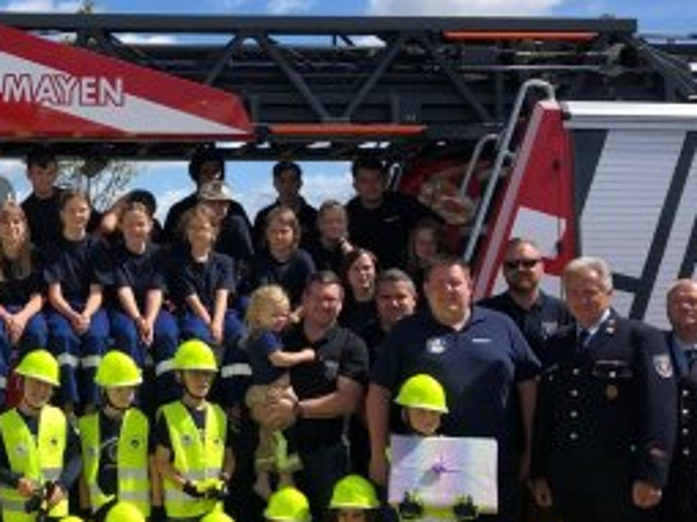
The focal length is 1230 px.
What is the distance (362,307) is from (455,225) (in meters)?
1.29

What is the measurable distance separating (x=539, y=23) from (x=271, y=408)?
366cm

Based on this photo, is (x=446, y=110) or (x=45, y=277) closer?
(x=45, y=277)

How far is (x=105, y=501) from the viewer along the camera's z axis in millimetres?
5659

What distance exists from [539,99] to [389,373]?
2.16 meters

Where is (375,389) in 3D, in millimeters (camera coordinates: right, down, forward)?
(114, 583, 5817)

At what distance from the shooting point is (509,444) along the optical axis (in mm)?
5899

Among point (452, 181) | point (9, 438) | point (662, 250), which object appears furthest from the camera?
point (452, 181)

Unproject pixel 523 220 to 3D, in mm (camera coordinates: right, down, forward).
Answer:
(889, -219, 6926)

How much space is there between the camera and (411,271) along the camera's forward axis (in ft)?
24.6

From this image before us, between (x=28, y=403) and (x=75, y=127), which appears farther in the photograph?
(x=75, y=127)

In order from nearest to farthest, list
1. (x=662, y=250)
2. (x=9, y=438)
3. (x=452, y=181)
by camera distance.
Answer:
(x=9, y=438), (x=662, y=250), (x=452, y=181)

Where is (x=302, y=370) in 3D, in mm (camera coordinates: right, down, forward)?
(-220, 518, 5977)

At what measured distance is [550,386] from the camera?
584cm

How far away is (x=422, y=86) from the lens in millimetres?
8240

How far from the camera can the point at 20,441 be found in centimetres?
546

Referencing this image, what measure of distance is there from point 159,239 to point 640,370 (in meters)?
2.71

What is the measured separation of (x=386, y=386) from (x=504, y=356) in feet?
1.72

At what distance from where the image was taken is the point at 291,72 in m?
7.92

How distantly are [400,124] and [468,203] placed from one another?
2.33ft

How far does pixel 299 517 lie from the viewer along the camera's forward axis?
18.7ft

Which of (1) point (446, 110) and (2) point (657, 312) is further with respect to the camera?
(1) point (446, 110)

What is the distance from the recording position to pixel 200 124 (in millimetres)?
7654
